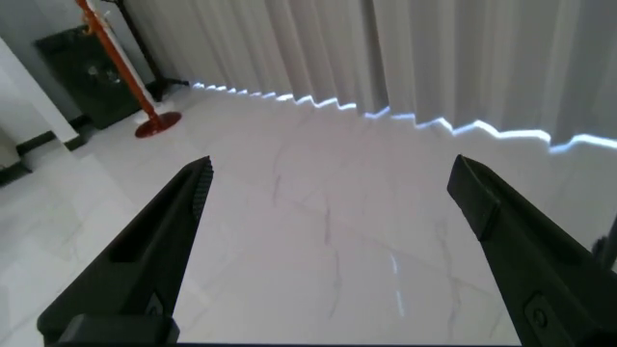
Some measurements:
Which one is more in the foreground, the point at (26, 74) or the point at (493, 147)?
The point at (493, 147) is closer.

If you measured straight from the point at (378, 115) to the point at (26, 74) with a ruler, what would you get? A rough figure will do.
Best guess: 2.5 m.

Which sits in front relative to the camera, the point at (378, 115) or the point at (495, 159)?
The closer one is the point at (495, 159).

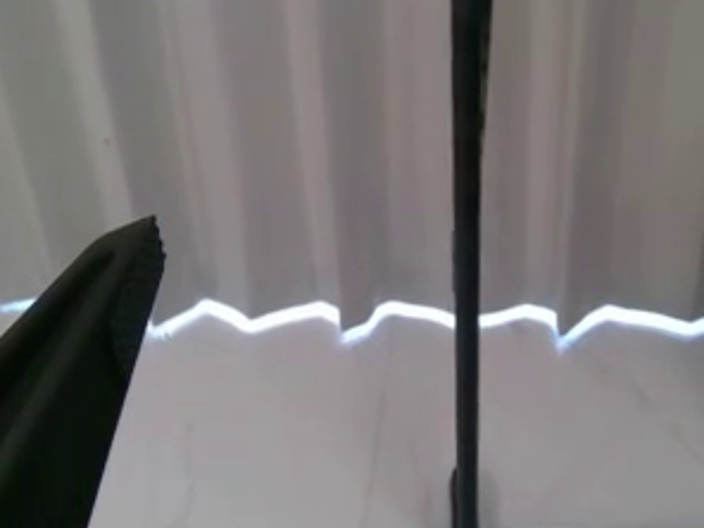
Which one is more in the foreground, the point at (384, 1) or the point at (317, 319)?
The point at (384, 1) is closer.

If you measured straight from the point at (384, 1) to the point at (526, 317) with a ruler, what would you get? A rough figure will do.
Best guess: 0.7 m.

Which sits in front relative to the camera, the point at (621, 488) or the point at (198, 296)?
The closer one is the point at (621, 488).

